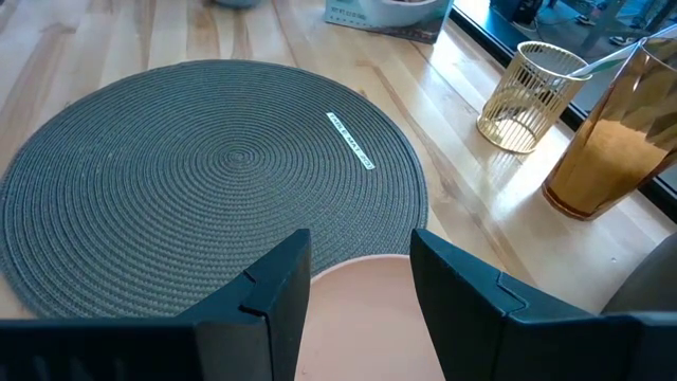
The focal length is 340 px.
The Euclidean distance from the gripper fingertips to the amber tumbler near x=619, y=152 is 29.8 centimeters.
